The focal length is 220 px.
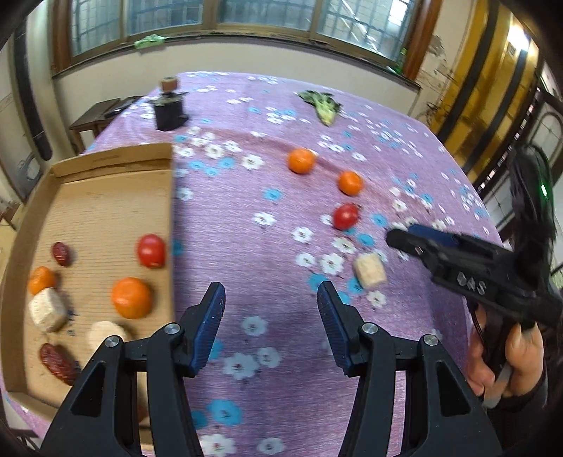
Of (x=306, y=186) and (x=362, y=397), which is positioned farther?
(x=306, y=186)

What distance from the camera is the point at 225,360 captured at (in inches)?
5.75

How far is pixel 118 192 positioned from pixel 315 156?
0.259 metres

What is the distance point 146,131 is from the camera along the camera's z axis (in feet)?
0.996

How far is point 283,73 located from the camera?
104.6 cm

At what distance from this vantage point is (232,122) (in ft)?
1.150

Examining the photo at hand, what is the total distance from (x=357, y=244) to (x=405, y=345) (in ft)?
0.574

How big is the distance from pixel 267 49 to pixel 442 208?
47.97 inches

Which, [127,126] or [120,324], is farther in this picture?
[127,126]

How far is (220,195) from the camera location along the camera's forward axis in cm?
24.6

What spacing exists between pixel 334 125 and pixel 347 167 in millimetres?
156

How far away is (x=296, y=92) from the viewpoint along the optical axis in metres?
0.502

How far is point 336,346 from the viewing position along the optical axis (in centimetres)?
8.1

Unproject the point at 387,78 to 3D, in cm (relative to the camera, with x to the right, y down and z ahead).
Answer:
(73.5, -95.9, 96.4)

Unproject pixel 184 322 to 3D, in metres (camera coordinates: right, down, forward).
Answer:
(-0.037, 0.039, 0.081)

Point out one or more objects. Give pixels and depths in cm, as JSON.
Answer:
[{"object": "box", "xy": [105, 204], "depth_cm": 20.3}]

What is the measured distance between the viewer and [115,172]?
231 mm

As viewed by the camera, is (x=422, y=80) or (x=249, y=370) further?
(x=422, y=80)
